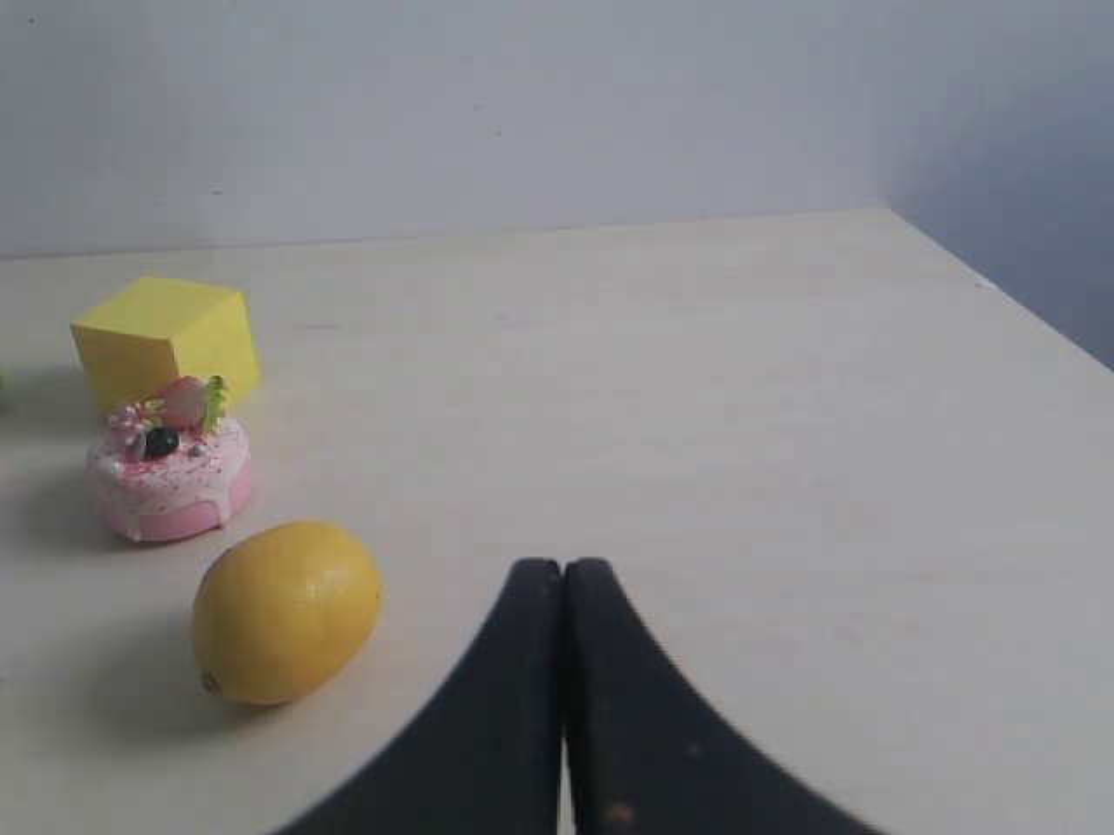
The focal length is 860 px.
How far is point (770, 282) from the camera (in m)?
0.601
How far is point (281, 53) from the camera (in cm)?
59.9
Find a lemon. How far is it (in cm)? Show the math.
Pixel: (288, 609)
Opposite edges: (259, 533), (312, 690)
Size in pixels = √((312 - 259)² + (690 - 533)²) = 166 px
True size ≈ 5.7 cm
Distance from the camera = focal length × true size / size in pixels = 860 × 5.7 / 166 = 29.5 cm
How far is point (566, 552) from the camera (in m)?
0.379
